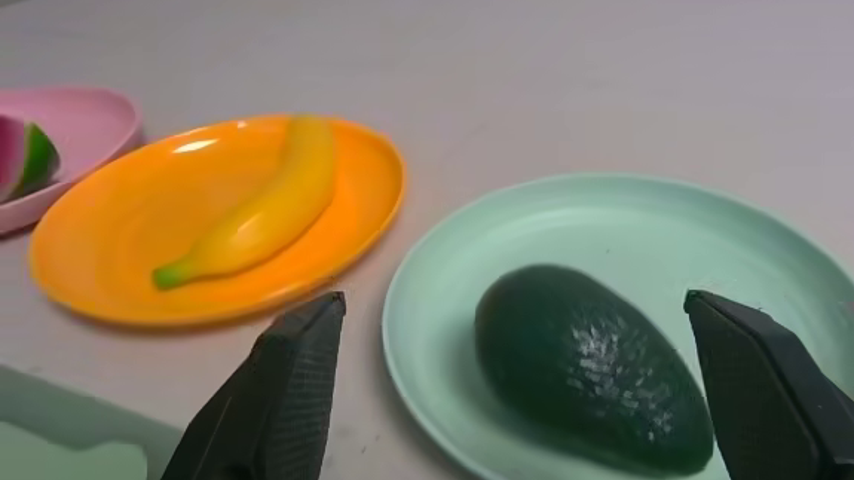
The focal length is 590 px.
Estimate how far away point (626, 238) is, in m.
0.270
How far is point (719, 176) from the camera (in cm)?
31.5
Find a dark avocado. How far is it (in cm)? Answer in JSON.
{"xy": [593, 367], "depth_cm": 17.3}
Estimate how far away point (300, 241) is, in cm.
29.6
